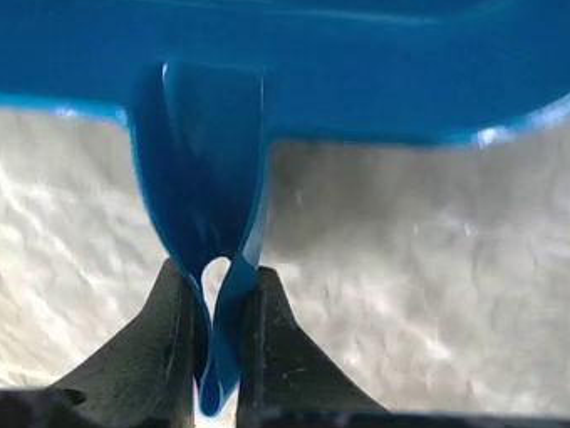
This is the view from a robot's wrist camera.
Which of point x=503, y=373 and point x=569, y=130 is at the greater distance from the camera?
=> point x=503, y=373
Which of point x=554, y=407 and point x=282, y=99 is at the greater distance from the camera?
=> point x=554, y=407
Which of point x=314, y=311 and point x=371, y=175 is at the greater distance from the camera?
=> point x=314, y=311
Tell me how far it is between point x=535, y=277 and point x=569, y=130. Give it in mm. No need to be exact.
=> ~44 mm
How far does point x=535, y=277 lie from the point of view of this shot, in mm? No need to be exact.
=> ~150 mm
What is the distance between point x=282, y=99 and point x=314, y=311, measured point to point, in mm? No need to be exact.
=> ~90 mm
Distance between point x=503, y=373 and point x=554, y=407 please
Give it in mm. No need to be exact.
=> ~23 mm
